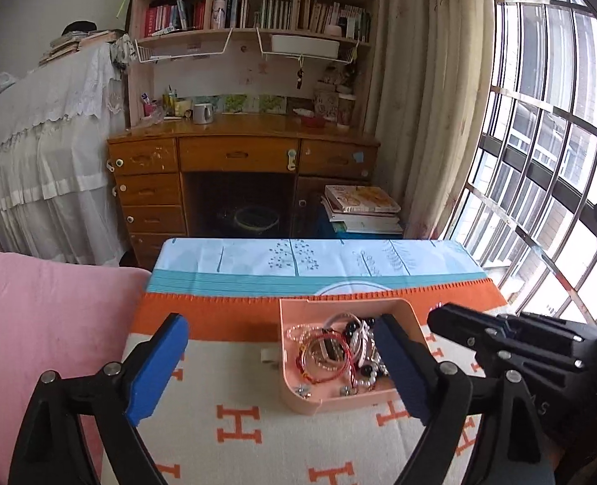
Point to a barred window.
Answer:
[539,146]

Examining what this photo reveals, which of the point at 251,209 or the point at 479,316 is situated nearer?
the point at 479,316

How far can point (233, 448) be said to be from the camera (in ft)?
0.626

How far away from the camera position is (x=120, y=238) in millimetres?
1152

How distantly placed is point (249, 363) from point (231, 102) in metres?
1.418

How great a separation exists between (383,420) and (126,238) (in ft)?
4.782

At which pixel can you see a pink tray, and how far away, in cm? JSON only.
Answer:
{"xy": [342, 306], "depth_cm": 31.8}

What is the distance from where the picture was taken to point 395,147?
95.5 centimetres

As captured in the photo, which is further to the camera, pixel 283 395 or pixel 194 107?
pixel 194 107

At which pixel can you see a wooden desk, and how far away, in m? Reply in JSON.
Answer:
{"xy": [243, 154], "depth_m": 0.965}

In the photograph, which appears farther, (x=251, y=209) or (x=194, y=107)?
(x=251, y=209)

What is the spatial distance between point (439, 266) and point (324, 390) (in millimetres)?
354

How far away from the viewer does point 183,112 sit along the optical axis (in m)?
1.118

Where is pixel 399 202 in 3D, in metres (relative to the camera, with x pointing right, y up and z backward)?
(0.400, 0.157, -0.948)

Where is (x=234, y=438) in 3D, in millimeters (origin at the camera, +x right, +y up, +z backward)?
(-61, -203, -200)

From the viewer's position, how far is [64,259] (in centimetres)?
97.3

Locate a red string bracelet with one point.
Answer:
(326, 357)

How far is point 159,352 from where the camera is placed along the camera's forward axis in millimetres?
78

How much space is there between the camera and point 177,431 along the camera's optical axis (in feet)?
0.631

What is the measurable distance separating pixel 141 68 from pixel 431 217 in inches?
58.00

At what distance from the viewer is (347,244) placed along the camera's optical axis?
19.59 inches
